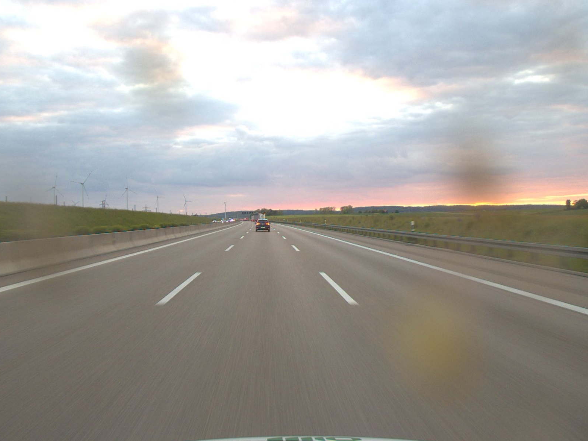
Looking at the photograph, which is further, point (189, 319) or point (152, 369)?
point (189, 319)

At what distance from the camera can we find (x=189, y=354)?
21.8ft

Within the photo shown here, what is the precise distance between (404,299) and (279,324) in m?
3.55

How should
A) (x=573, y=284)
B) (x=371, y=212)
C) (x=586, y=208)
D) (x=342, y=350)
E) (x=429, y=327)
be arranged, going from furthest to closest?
1. (x=371, y=212)
2. (x=586, y=208)
3. (x=573, y=284)
4. (x=429, y=327)
5. (x=342, y=350)

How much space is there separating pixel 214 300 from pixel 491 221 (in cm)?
2545

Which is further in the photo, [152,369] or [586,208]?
[586,208]

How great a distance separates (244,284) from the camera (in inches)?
529

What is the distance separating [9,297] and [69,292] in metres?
1.24

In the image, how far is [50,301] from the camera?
10.6m

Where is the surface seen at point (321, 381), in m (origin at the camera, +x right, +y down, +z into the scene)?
(0.26, 1.44, 5.61)

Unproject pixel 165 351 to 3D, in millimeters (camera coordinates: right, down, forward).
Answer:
(-1473, 1430, 6764)

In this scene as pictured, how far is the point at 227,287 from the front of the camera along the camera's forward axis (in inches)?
507

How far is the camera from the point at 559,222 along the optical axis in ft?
82.9

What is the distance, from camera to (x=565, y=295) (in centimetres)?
1185

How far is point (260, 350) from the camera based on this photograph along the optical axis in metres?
6.90

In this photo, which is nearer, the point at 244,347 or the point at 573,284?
the point at 244,347

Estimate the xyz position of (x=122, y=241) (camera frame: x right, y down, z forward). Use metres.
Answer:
(-8.08, 0.97, 27.84)

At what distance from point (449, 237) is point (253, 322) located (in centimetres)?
2190

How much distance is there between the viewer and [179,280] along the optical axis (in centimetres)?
1429

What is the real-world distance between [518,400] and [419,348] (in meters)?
1.98

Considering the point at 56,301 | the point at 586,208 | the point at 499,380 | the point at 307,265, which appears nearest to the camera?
the point at 499,380

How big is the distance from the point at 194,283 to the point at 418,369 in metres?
8.42

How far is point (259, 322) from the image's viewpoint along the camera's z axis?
28.4 ft
